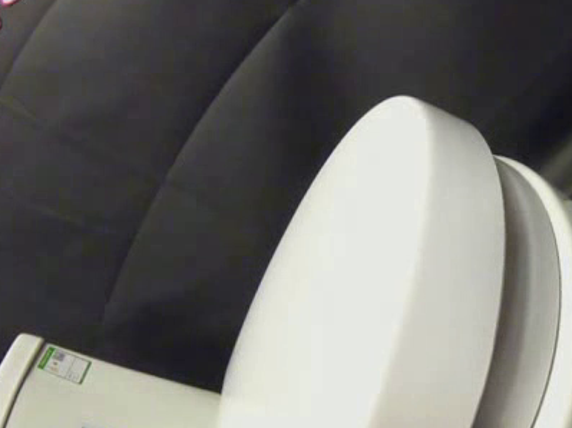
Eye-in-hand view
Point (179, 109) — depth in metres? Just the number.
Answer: 0.724
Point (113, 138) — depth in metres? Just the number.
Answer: 0.738
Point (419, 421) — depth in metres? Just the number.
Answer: 0.126
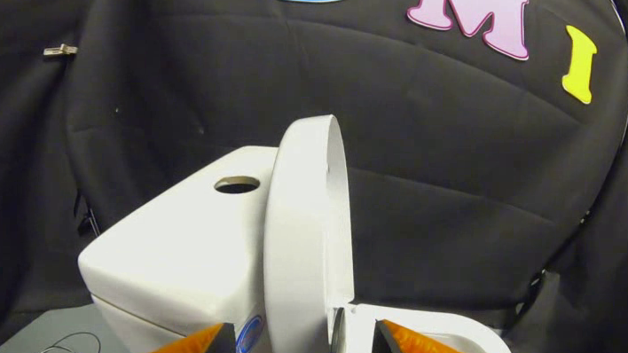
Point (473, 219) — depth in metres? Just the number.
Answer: 0.797
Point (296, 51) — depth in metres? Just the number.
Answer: 0.639
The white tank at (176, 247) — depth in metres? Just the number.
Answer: 0.170
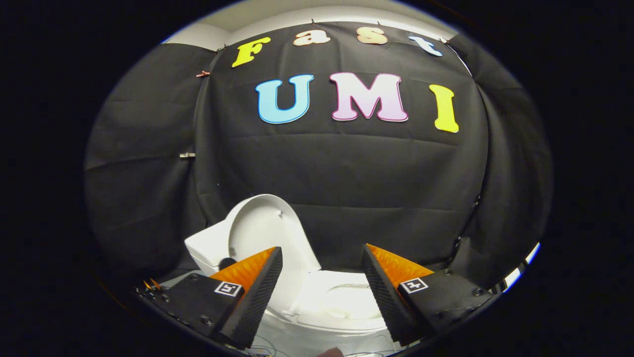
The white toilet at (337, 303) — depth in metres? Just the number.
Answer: 0.444
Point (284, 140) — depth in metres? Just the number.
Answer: 0.775
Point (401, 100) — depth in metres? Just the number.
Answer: 0.637
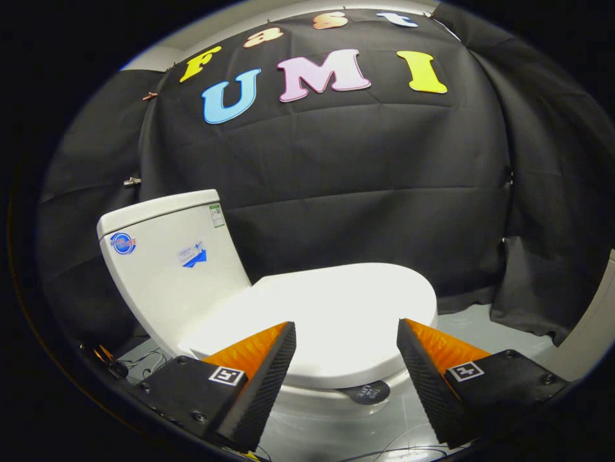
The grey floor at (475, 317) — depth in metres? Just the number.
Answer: 0.657
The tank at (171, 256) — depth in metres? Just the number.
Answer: 0.392
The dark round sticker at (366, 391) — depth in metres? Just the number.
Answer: 0.159
